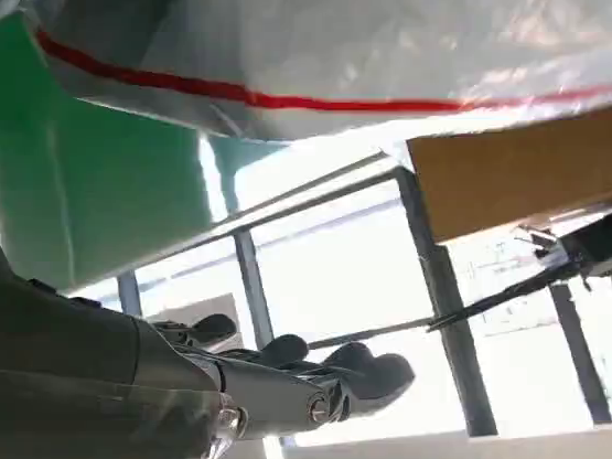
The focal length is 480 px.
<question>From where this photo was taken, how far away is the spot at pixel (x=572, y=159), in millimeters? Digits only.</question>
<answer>392</answer>
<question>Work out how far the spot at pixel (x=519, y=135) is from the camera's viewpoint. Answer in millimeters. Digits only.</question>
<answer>412</answer>
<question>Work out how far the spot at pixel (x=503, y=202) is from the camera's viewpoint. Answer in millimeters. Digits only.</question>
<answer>421</answer>
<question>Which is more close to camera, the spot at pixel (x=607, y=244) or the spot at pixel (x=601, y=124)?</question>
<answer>spot at pixel (x=601, y=124)</answer>
